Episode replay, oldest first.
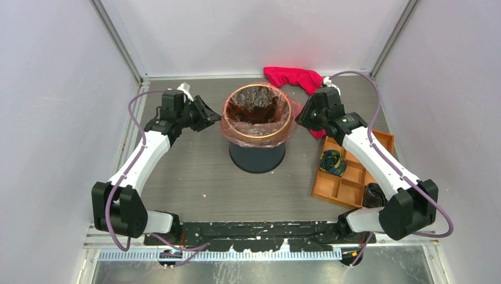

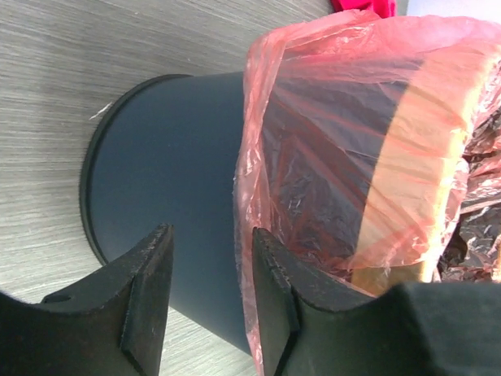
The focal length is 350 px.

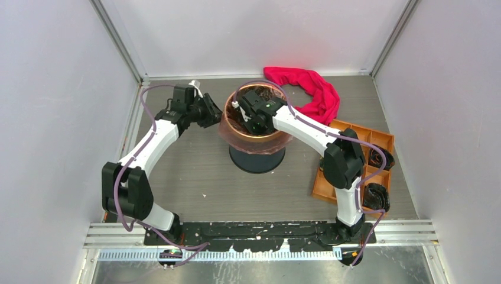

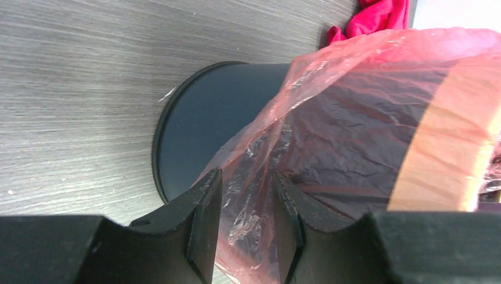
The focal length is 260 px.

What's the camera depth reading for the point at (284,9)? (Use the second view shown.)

Maybe 46.5 cm.

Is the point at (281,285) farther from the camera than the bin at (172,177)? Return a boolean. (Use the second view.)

false

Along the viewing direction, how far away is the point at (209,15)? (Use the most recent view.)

I'd say 29.5 cm.

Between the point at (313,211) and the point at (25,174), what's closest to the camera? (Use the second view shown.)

The point at (313,211), I think.

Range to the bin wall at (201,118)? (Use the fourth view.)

It's roughly 24.0 cm from the lens.

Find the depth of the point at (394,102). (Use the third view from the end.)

14.9 cm or so.

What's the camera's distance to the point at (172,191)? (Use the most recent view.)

The depth is 27.3 cm.

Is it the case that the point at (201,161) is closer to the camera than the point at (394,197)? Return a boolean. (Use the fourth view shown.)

false

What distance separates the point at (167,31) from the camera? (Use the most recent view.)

Looks like 26.8 cm.

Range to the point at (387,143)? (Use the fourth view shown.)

I'd say 11.6 cm.

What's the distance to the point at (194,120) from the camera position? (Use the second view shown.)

23.6 cm or so.

